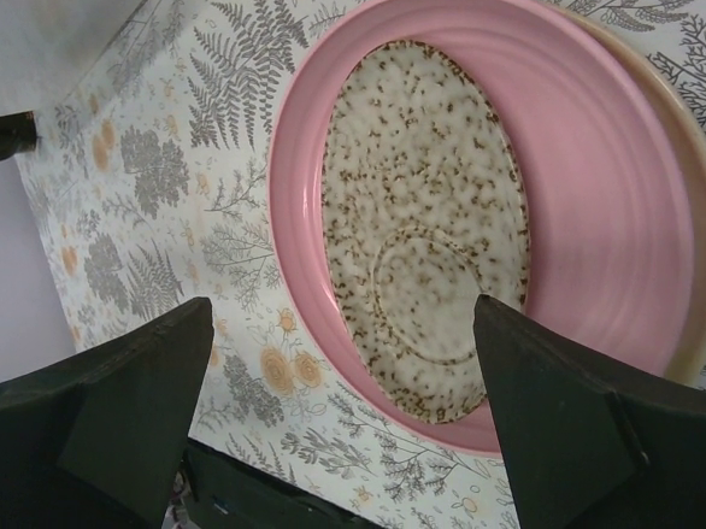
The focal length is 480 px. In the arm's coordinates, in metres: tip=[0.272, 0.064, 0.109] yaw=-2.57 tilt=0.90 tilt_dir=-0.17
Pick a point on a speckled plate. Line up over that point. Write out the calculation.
Speckled plate: pixel (425, 227)
Spot straight below the gripper: (469, 248)
Gap right in the picture ~ -0.023 m
Gap up in the picture ~ 0.004 m
Picture right, in the arm's axes = (cos(yaw), sin(yaw)) = (cos(-2.57), sin(-2.57)) = (-0.841, -0.541)
Picture up, in the arm's axes = (-sin(yaw), cos(yaw)) = (0.541, -0.841)
Move = gap right * picture right + gap up * picture up = -0.023 * (-0.841, -0.541) + 0.004 * (0.541, -0.841) = (0.022, 0.009) m
Target = tip + move = (0.272, 0.064) + (0.022, 0.009) = (0.294, 0.073) m
Distance to move = sqrt(0.022**2 + 0.009**2) = 0.024 m
Already lined up (within 0.02 m)? 0.024 >= 0.02, so no
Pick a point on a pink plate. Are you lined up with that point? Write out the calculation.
Pink plate: pixel (610, 227)
Spot straight below the gripper: (469, 248)
Gap right in the picture ~ 0.056 m
Gap up in the picture ~ 0.023 m
Picture right, in the arm's axes = (cos(yaw), sin(yaw)) = (cos(-2.57), sin(-2.57)) = (-0.841, -0.541)
Picture up, in the arm's axes = (-sin(yaw), cos(yaw)) = (0.541, -0.841)
Move = gap right * picture right + gap up * picture up = 0.056 * (-0.841, -0.541) + 0.023 * (0.541, -0.841) = (-0.035, -0.050) m
Target = tip + move = (0.272, 0.064) + (-0.035, -0.050) = (0.237, 0.014) m
Distance to move = sqrt((-0.035)**2 + (-0.050)**2) = 0.061 m
Lined up (within 0.02 m)? 0.061 >= 0.02, so no
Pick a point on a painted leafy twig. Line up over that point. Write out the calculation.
Painted leafy twig: pixel (243, 65)
Spot straight below the gripper: (469, 248)
Gap right in the picture ~ -0.180 m
Gap up in the picture ~ 0.080 m
Picture right, in the arm's axes = (cos(yaw), sin(yaw)) = (cos(-2.57), sin(-2.57)) = (-0.841, -0.541)
Picture up, in the arm's axes = (-sin(yaw), cos(yaw)) = (0.541, -0.841)
Move = gap right * picture right + gap up * picture up = -0.180 * (-0.841, -0.541) + 0.080 * (0.541, -0.841) = (0.195, 0.030) m
Target = tip + move = (0.272, 0.064) + (0.195, 0.030) = (0.467, 0.094) m
Distance to move = sqrt(0.195**2 + 0.030**2) = 0.197 m
Already lined up (within 0.02 m)? 0.197 >= 0.02, so no
